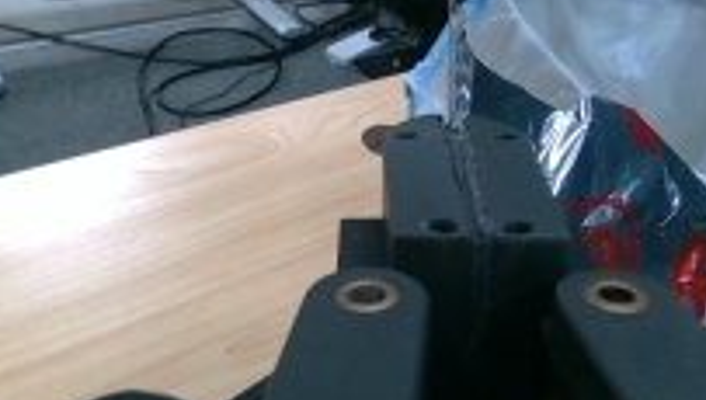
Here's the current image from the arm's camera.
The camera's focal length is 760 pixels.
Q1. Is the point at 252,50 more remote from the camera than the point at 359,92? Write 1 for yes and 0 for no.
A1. 1

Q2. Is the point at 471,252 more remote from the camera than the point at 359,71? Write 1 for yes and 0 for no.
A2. 0

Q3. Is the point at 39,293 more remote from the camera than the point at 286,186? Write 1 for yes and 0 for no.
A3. 0

